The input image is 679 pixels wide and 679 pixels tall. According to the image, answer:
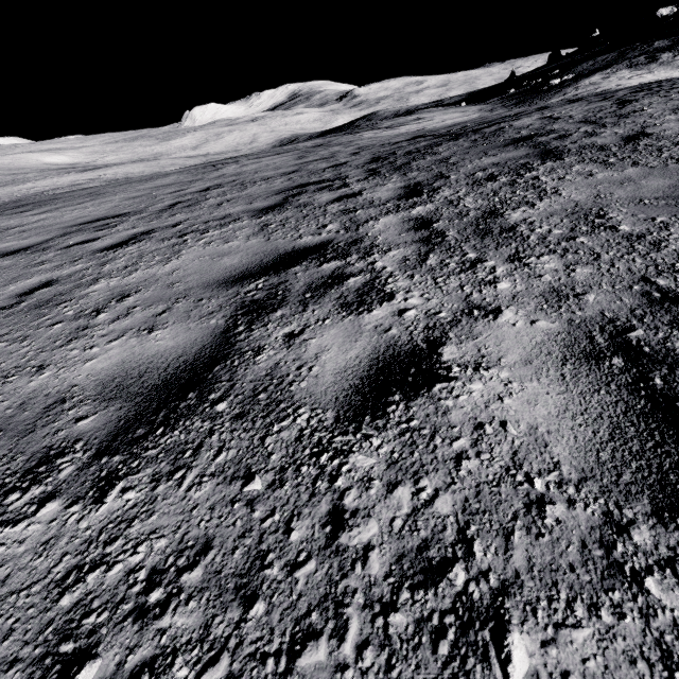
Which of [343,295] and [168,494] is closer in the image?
[168,494]

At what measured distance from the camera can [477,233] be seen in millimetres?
2986

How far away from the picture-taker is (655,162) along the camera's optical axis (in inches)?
143

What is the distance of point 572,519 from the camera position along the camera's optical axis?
3.32 feet

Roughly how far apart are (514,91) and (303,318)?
42.5 m

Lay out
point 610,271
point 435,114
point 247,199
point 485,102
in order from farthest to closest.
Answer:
point 485,102 > point 435,114 > point 247,199 > point 610,271

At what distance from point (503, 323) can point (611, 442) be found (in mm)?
811

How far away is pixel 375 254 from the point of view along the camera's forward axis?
117 inches

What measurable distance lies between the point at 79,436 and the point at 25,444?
0.89 ft

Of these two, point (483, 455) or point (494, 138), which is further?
point (494, 138)

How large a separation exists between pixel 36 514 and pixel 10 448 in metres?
0.55

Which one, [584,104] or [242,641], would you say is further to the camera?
[584,104]

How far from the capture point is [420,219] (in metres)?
3.57

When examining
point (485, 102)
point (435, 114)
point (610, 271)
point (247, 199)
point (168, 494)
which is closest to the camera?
point (168, 494)

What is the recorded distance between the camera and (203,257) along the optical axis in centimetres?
364

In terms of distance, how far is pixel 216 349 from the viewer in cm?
208

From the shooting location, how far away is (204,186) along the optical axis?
345 inches

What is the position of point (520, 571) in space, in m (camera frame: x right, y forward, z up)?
(0.49, 0.93, -0.63)

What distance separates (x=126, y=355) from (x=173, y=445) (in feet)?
3.29

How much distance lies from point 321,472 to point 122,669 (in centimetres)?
73

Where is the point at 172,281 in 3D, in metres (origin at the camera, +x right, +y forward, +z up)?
(-1.56, 3.17, 0.54)

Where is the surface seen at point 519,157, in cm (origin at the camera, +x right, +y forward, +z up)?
(270, 511, 274)

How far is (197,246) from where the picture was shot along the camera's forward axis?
4012 millimetres
